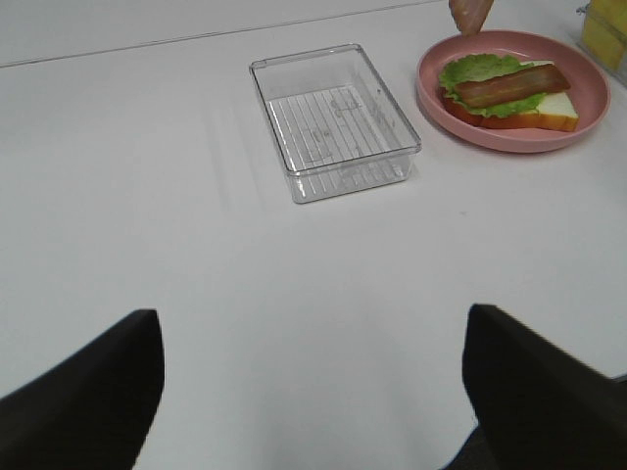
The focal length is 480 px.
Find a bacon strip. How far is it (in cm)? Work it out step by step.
Location: (532, 80)
Edge pixels: (460, 97), (562, 75)
Span in the image = sqrt((562 - 460)^2 + (97 - 75)^2) = 104 px
Actual span: about 11.8 cm
Distance from the camera = focal length * actual span / span in the image = 480 * 11.8 / 104 = 54.5 cm
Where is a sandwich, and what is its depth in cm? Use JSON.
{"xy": [493, 92], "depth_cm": 52.8}
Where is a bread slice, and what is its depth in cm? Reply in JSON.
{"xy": [554, 115], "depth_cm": 51.6}
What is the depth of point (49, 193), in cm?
48.8
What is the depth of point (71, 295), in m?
0.411
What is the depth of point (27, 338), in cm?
38.6
